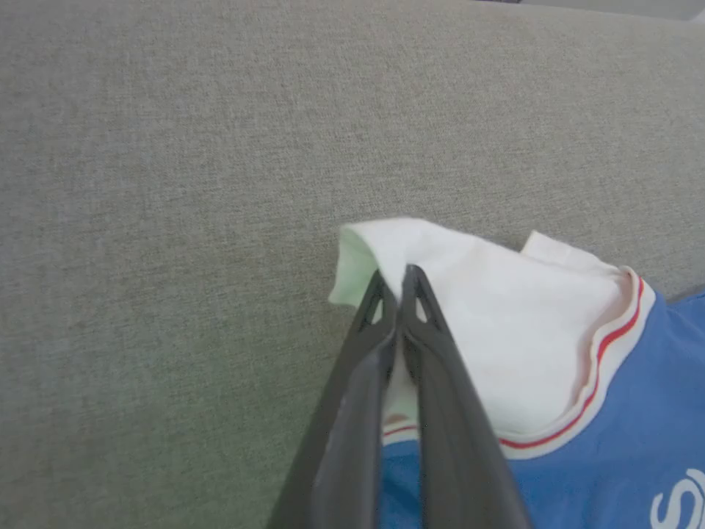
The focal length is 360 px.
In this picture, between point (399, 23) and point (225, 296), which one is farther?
point (399, 23)

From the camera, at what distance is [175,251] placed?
0.426 ft

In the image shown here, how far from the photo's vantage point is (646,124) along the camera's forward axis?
0.186 metres

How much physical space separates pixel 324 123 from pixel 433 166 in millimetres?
50

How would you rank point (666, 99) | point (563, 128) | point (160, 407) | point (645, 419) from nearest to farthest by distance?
1. point (160, 407)
2. point (645, 419)
3. point (563, 128)
4. point (666, 99)

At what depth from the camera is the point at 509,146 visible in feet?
0.537

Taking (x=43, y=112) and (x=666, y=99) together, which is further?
(x=666, y=99)

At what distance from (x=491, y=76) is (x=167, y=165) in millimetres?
157

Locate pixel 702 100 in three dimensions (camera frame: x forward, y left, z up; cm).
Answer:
(20.4, -23.1, 10.9)

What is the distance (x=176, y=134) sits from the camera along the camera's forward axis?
140mm

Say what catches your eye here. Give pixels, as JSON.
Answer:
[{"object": "white sleeve", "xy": [505, 330]}]

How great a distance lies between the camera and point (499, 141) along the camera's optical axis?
0.537 feet

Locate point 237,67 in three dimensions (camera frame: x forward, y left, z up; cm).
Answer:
(15.3, 4.9, 8.4)

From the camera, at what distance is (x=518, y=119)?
0.170 m

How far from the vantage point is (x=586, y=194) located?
165mm

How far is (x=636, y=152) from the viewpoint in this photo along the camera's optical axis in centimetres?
17.8

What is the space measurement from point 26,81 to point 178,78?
54 millimetres

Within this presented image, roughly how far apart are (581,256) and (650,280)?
0.046 metres
